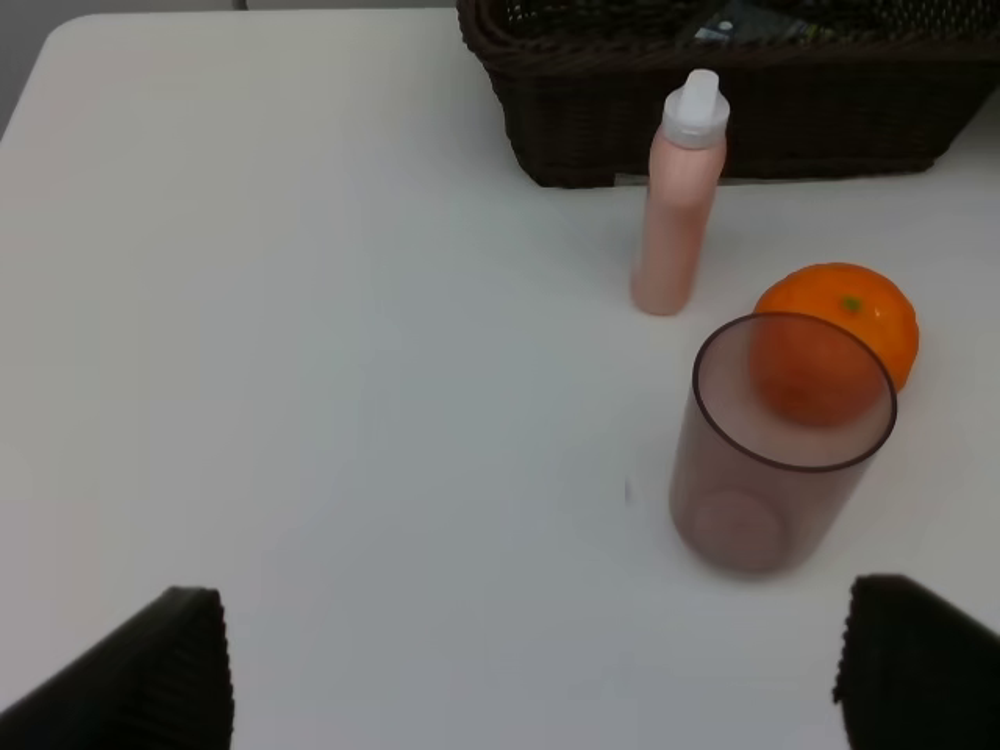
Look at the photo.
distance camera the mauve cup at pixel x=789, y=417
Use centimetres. 37.9
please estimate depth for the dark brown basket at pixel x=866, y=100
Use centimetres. 48.6
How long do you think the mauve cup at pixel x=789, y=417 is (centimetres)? 10.5
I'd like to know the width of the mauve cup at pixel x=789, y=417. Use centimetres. 6.4
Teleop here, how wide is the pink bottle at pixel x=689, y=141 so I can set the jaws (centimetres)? 3.0
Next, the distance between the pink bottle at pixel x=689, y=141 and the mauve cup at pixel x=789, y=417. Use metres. 0.126
